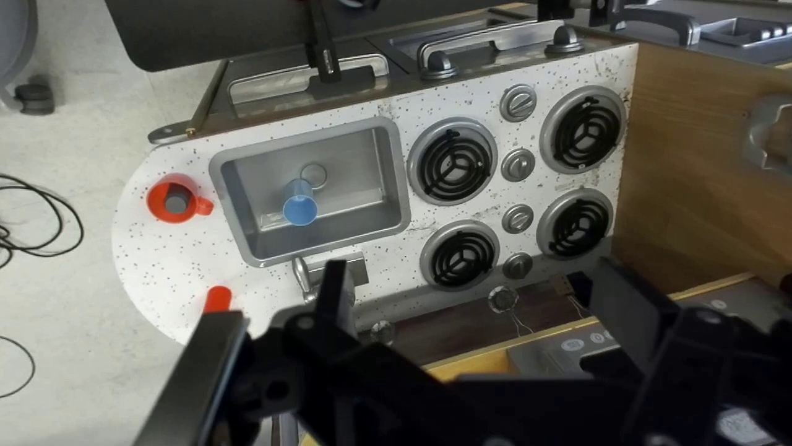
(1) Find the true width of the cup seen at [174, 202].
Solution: 2.4 inches
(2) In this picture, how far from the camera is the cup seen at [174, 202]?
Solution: 20.8 inches
